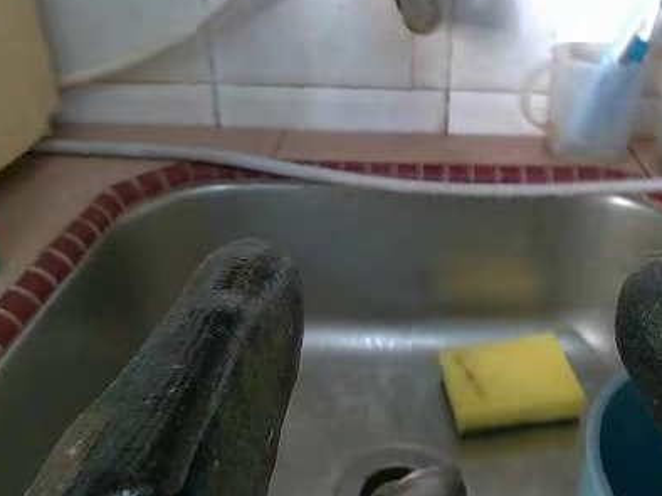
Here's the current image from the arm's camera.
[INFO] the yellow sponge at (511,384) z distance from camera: 48.5 centimetres
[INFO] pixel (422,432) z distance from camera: 48.8 centimetres
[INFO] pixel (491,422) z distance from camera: 47.0 centimetres
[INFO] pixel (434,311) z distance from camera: 54.0 centimetres
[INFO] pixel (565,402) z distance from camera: 47.1 centimetres
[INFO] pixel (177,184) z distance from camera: 49.9 centimetres
